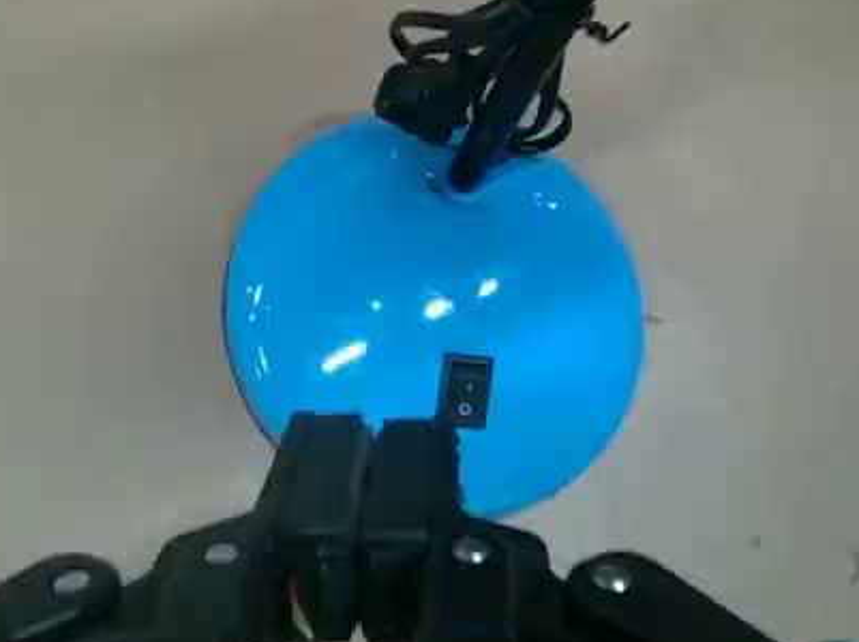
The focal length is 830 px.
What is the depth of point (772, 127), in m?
0.345
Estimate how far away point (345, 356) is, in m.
0.258
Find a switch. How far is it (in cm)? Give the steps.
Location: (468, 384)
Endpoints: (462, 427), (469, 357)
Span in pixels = sqrt((469 - 462)**2 + (427 - 357)**2) = 70 px
True span ~ 2.0 cm
Distance = focal length * true span / span in pixels = 830 * 2.0 / 70 = 23.7 cm
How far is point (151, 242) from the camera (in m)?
0.266
